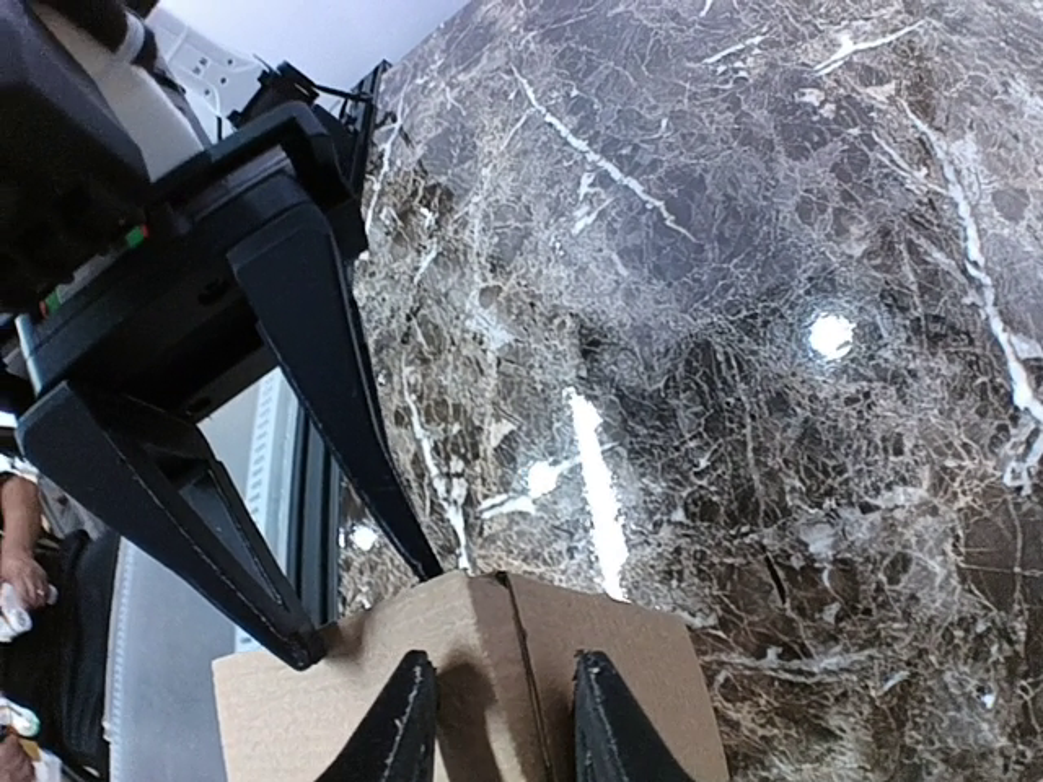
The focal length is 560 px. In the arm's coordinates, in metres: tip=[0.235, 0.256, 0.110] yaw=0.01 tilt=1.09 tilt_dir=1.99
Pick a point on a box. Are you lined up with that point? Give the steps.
Box: pixel (287, 720)
Spot straight below the gripper: (508, 675)
Gap right in the image ≈ -0.062 m
Gap up in the image ≈ -0.015 m
Image right, in the arm's axes = (cos(yaw), sin(yaw)) = (cos(0.01), sin(0.01)) = (1.000, 0.010)
Image up, in the arm's axes = (-sin(yaw), cos(yaw)) = (-0.010, 1.000)
Move = gap right × image right + gap up × image up = -0.062 × (1.000, 0.010) + (-0.015) × (-0.010, 1.000) = (-0.062, -0.016) m
Target = tip + move = (0.235, 0.256) + (-0.062, -0.016) = (0.173, 0.240) m
Distance to move = √((-0.062)² + (-0.016)²) = 0.064 m
Lined up (within 0.02 m)? 0.064 ≥ 0.02, so no
